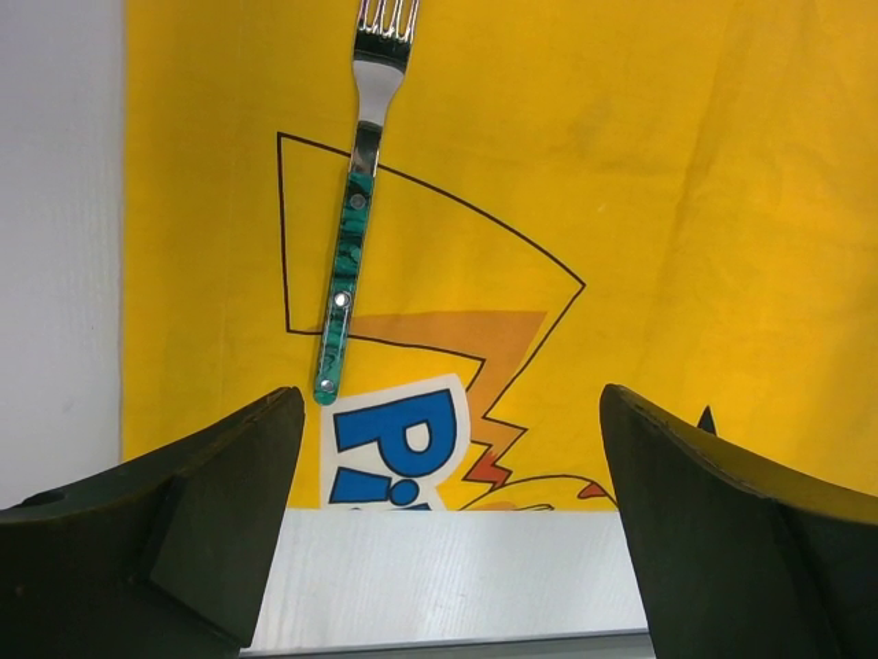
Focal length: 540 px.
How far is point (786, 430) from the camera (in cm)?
36.1
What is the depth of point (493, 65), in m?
0.240
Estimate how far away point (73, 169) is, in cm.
21.7
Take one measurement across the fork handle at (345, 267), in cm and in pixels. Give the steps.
Actual span ≈ 11.5 cm
Edges: (323, 404), (362, 171)
Span in the image = √((362 - 323)² + (404 - 171)²) = 236 px
